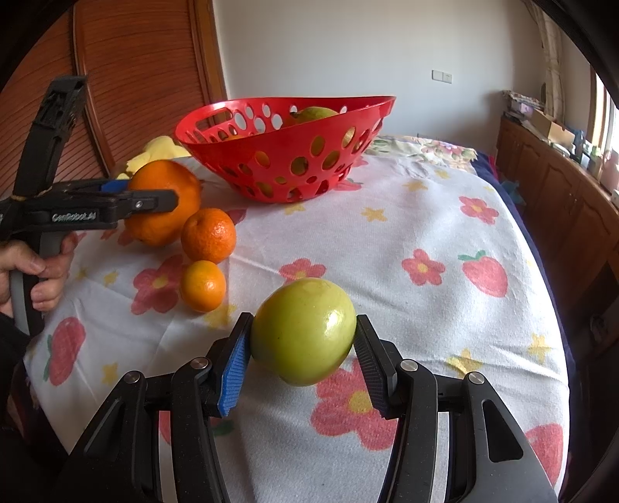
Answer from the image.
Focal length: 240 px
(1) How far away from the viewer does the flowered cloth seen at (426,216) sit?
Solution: 8.2 inches
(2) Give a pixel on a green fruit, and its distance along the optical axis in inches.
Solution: (304,331), 3.6 inches
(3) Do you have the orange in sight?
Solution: yes
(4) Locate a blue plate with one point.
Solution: no blue plate in view
